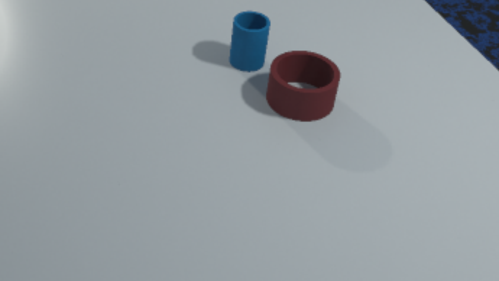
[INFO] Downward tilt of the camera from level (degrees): 41
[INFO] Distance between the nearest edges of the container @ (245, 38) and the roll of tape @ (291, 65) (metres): 0.034
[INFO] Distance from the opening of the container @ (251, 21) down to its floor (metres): 0.064
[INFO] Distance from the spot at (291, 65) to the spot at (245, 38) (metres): 0.073
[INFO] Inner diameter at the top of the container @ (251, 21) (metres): 0.042
